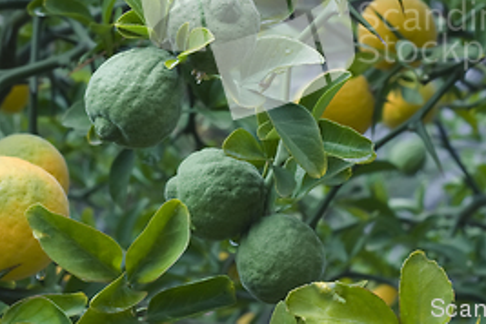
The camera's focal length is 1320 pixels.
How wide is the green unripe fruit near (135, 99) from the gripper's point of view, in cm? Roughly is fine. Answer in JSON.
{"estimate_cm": 3}
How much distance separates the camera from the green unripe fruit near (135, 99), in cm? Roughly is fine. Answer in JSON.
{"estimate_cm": 42}
